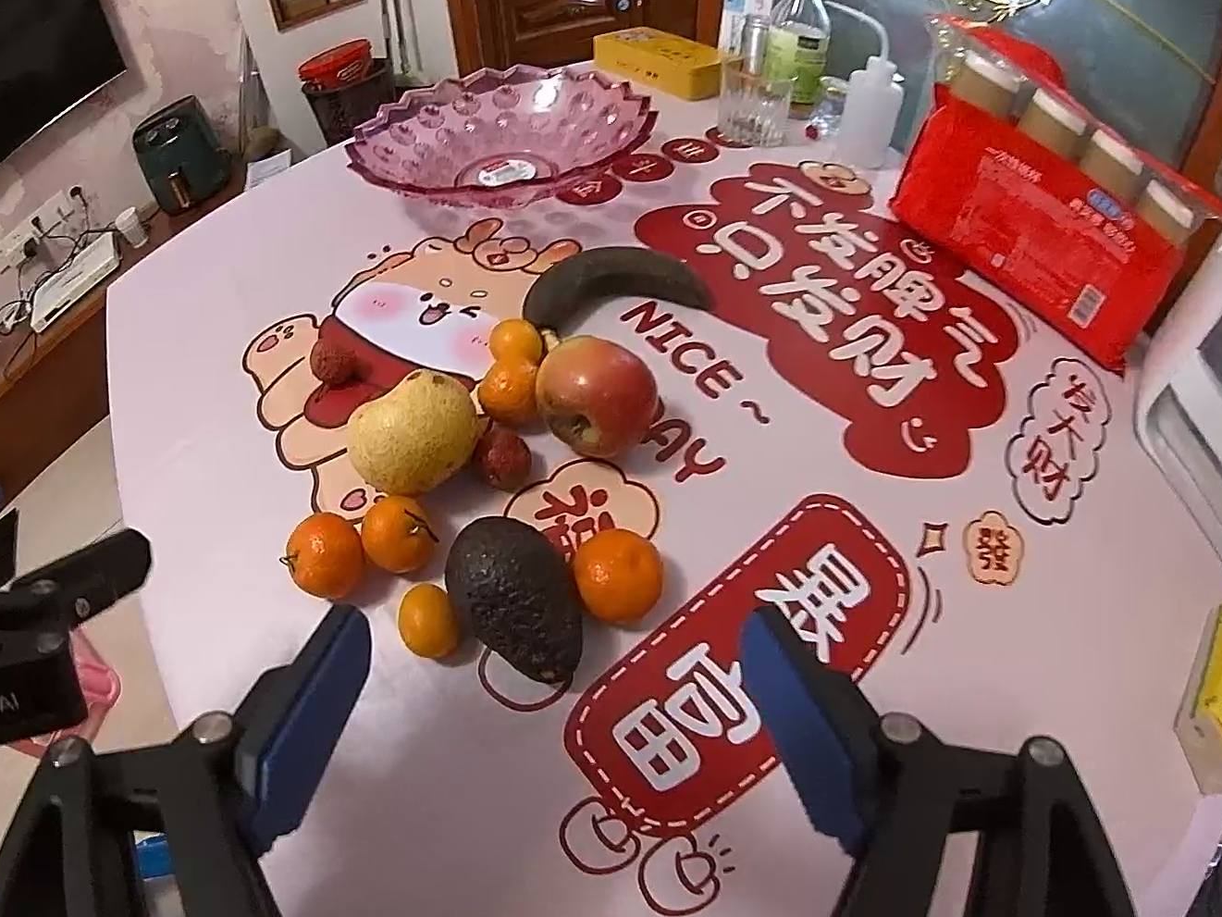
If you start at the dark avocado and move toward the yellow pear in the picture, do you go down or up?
Up
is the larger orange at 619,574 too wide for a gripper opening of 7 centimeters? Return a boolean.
False
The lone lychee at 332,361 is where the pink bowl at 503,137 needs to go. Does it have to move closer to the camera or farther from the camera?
Closer
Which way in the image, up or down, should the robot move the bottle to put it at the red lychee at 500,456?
Down
